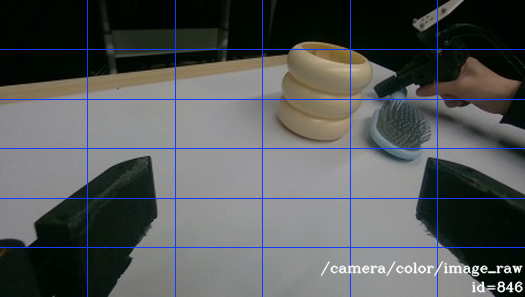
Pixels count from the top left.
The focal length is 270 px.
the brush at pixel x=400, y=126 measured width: 7.1 centimeters.
